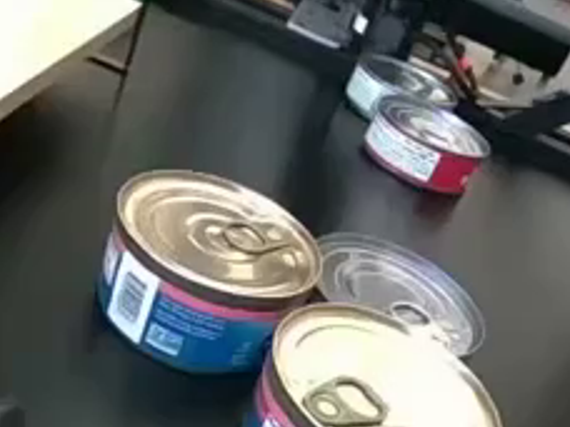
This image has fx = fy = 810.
Measured from the camera, point 306,250 is 0.35 m away.
The Euclidean distance from point 326,360 to point 108,21 measures 0.29 m.
The 3D distance between point 306,250 and point 361,181 comes to 0.21 m.
The camera sees point 381,206 at a depth of 0.53 m.
Subtracting the depth of point 326,360 from that of point 108,21 gives 0.21 m.
